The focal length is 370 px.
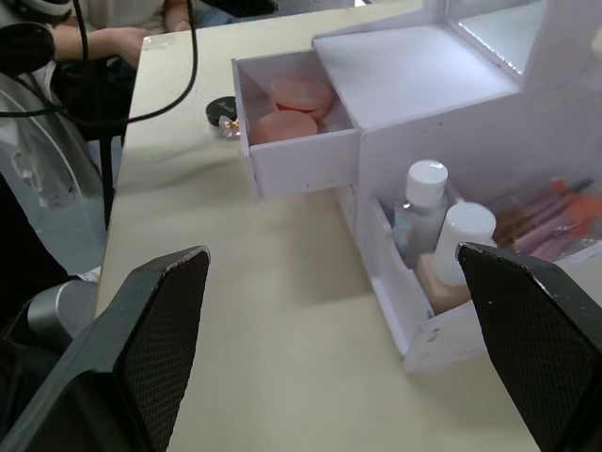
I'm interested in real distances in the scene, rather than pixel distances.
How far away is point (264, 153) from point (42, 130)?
1071 mm

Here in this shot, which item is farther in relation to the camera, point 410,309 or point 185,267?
point 410,309

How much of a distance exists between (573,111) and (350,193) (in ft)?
0.561

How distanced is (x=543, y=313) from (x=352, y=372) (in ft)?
0.689

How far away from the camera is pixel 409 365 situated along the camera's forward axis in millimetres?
251

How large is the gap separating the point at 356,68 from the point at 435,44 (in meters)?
0.081

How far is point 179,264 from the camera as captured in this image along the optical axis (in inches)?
3.23

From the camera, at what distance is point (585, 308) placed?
6.5 centimetres

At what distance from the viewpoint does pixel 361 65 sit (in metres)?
0.309

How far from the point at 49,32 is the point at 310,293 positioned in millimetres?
352

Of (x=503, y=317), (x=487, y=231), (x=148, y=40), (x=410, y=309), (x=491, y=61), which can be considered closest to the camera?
(x=503, y=317)

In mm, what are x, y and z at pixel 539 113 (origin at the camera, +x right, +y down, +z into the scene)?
(169, -78, 258)

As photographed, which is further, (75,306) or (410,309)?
(75,306)

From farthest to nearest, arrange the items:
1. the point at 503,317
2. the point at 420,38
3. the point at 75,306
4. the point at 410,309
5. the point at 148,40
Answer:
the point at 148,40 → the point at 75,306 → the point at 420,38 → the point at 410,309 → the point at 503,317

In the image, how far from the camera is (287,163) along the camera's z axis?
0.260 meters

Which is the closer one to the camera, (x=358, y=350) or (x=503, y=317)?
(x=503, y=317)

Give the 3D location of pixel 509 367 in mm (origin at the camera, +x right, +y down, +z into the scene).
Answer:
(45, 31, 79)

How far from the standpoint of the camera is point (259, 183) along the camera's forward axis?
0.879 ft

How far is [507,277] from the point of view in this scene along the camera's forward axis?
81mm

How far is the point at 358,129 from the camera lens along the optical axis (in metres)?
0.253

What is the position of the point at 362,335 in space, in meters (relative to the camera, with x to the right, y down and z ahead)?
(0.046, 0.084, 0.276)

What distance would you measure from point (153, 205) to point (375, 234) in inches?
9.34

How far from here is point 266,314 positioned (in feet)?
0.964
